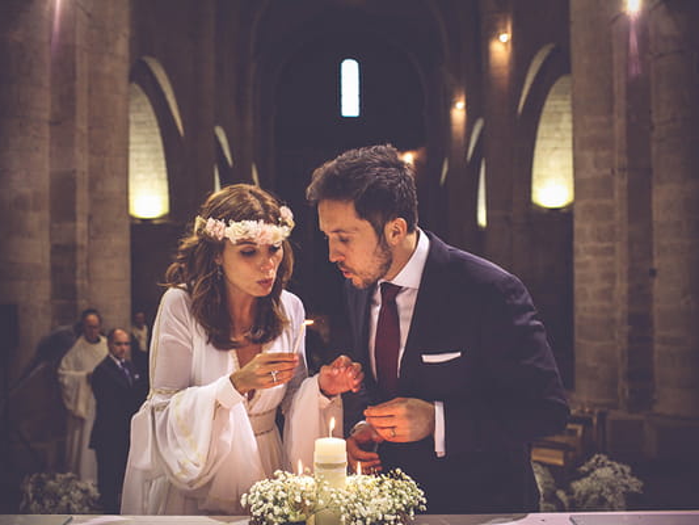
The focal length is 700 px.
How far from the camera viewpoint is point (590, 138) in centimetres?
820

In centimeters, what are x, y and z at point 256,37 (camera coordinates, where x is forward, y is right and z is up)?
(2357, -314, 757)

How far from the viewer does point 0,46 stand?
6.85 meters

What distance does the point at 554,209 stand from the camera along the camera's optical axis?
13345 millimetres

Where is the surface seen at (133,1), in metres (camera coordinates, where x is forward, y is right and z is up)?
(11.41, -3.54, 4.26)

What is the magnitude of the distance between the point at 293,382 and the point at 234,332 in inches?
12.4

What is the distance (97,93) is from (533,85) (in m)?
8.05

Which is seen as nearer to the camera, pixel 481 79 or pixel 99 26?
pixel 99 26

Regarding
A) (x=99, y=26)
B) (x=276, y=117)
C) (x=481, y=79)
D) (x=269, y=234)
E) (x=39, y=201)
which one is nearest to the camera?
(x=269, y=234)

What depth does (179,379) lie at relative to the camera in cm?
242

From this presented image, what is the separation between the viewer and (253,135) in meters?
23.6

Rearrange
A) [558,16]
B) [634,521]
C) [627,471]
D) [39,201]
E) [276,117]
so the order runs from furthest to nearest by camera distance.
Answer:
[276,117]
[558,16]
[39,201]
[627,471]
[634,521]

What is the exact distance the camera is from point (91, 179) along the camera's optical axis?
27.7 ft

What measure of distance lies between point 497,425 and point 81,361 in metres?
5.71

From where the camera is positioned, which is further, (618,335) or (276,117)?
(276,117)

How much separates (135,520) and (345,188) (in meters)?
1.18

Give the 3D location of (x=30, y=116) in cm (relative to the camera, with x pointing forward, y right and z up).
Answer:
(696, -319, 146)

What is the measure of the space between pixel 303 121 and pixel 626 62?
69.8 ft

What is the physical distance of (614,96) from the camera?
8059 mm

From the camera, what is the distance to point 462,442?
6.81 feet

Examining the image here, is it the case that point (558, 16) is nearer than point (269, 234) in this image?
No

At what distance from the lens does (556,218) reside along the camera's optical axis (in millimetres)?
13220

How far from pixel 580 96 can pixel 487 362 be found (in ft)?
22.9
